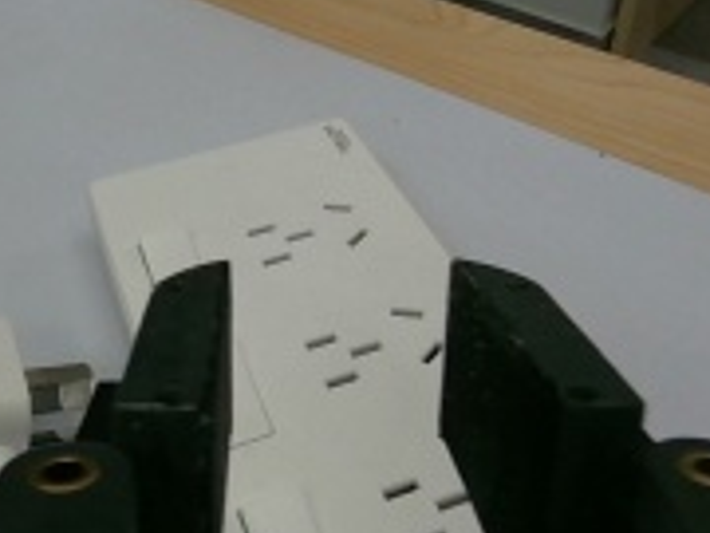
What depth would a depth sensor at the camera report for pixel (195, 531)? In inches, please. Roughly is fine. Return JSON.
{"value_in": 3}

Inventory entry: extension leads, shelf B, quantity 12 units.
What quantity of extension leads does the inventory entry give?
The entry gives a quantity of 12 units.

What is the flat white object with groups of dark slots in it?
A power strip

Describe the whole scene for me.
Two black gripper fingers reach over a white power strip lying on a pale grey surface. Part of a white object with a metal prong shows at the left edge. A light wooden board runs across the upper right, with what looks like shelving behind it.

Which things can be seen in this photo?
A white power strip, two black gripper fingers, part of a white plug with metal prongs, a pale surface and a light wooden edge are in view.

